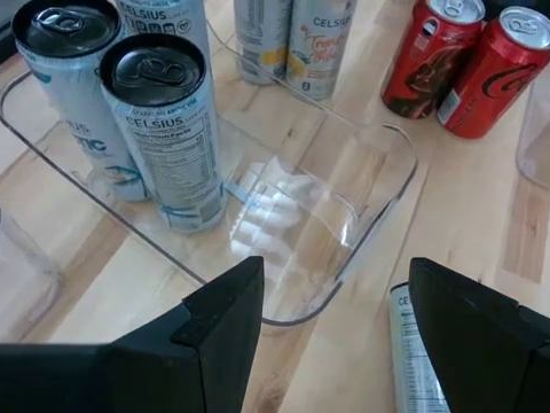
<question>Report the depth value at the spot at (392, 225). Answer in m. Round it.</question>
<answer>0.35 m</answer>
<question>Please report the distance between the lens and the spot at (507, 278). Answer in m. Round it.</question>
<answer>0.33 m</answer>
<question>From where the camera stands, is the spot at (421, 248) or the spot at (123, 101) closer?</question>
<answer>the spot at (123, 101)</answer>
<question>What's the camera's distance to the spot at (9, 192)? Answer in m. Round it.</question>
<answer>0.34 m</answer>
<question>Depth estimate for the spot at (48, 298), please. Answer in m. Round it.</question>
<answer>0.30 m</answer>
